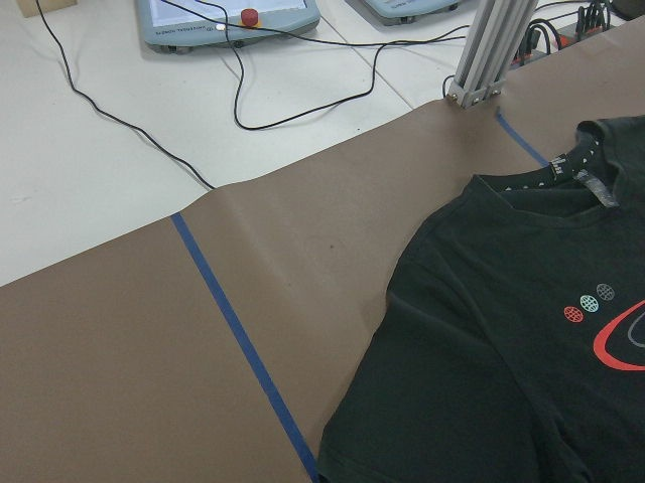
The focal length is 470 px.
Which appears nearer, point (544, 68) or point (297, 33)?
point (544, 68)

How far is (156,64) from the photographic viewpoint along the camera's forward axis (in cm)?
76.6

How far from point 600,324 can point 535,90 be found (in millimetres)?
332

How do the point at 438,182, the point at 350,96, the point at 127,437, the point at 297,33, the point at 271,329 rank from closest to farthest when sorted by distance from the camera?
1. the point at 127,437
2. the point at 271,329
3. the point at 438,182
4. the point at 350,96
5. the point at 297,33

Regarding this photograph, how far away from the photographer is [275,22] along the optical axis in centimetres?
79.1

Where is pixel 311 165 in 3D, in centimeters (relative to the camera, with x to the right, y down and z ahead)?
(-1.3, -8.9, 52.7)

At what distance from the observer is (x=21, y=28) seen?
802 mm

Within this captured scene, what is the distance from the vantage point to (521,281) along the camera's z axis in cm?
45.8

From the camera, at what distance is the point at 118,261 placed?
1.484 ft

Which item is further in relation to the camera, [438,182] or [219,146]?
[219,146]

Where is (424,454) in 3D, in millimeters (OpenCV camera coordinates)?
(81, 167, 372)

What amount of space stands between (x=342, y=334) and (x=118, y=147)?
45.0cm

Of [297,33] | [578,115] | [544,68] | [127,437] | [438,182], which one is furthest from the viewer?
[297,33]

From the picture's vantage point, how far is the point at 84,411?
0.380 metres

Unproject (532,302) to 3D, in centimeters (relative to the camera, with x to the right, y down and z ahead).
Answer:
(19.9, 5.5, 44.6)

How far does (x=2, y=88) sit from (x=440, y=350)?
0.753 m

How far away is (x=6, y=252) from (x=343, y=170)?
41.7 cm

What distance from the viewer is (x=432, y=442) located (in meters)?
0.377

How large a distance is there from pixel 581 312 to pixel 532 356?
0.073 m

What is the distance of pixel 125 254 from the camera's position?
456 mm

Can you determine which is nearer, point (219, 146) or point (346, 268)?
point (346, 268)

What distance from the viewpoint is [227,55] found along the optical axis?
2.582ft

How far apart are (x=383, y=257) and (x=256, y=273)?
127 mm
